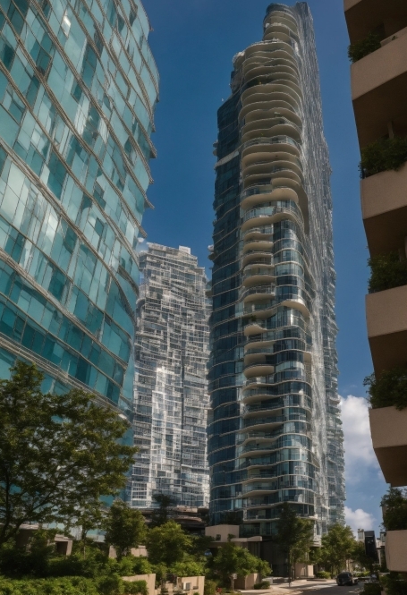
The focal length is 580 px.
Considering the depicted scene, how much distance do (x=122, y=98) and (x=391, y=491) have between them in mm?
39830

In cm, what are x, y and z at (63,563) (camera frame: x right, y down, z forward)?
(-606, 1144, 2581)

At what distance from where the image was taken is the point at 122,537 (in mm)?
35539

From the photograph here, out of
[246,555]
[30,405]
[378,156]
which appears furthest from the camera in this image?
[246,555]

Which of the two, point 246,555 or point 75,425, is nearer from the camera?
point 75,425

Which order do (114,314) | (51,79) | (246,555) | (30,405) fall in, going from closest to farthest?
(30,405), (51,79), (114,314), (246,555)

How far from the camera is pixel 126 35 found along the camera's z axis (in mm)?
50549

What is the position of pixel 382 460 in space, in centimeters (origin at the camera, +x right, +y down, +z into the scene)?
(527, 478, 1750)

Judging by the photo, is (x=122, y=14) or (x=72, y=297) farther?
(x=122, y=14)

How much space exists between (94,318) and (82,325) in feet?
6.97

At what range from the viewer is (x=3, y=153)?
31018 mm

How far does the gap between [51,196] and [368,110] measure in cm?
2320

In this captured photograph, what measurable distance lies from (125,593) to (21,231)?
1944cm

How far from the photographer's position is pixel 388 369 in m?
17.6

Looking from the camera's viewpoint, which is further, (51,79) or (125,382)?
(125,382)

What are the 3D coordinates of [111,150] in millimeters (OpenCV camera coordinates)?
(-7312, -11642, 45851)

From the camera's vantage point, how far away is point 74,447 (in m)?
22.7

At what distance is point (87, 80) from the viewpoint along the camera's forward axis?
4211cm

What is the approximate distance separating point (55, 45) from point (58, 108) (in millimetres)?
4313

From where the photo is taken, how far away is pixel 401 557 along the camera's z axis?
1427 cm

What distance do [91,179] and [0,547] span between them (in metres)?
26.9

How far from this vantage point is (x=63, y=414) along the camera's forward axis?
77.2 feet

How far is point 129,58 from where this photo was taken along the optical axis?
50.7 metres
